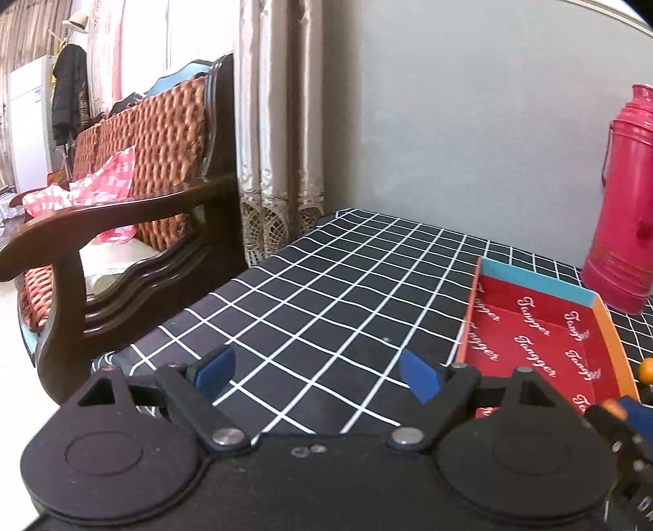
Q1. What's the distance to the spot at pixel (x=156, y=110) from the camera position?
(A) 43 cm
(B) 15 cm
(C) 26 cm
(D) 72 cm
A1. D

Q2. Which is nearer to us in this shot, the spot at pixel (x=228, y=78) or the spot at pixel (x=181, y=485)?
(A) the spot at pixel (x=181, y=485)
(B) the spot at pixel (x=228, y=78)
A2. A

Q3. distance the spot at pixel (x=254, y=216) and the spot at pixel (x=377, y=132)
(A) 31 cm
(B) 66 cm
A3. A

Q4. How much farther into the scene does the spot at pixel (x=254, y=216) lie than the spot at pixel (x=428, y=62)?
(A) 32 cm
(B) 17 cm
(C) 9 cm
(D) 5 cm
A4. B

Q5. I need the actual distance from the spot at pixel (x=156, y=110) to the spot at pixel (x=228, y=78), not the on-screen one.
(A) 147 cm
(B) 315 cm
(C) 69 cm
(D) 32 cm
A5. D

